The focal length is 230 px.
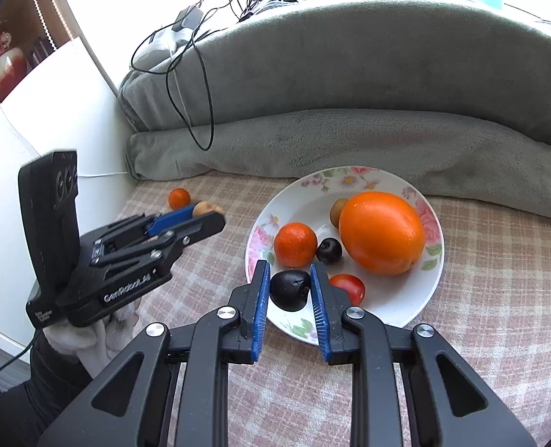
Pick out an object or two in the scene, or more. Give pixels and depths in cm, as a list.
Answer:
- dark plum-like fruit [290,290]: 11.3 cm

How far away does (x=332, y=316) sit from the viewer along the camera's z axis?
0.08m

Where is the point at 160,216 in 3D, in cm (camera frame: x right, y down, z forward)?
(-10.2, -0.5, 19.1)

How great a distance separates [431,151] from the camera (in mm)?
193

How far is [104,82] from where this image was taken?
345 millimetres

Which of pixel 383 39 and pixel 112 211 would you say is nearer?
pixel 383 39

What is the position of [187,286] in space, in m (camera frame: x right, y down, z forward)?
(-0.109, 0.078, 0.268)

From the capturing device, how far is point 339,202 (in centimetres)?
21.8

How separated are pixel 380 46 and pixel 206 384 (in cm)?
26.3

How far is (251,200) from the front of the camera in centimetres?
31.1

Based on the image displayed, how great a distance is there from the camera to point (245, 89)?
0.887 ft

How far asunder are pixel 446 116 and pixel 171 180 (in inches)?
17.85

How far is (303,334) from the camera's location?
0.530 feet

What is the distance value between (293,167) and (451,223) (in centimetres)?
19.6

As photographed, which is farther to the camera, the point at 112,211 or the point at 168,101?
the point at 112,211

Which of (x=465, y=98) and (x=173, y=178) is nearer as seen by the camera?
(x=465, y=98)

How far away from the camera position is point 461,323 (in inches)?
5.48
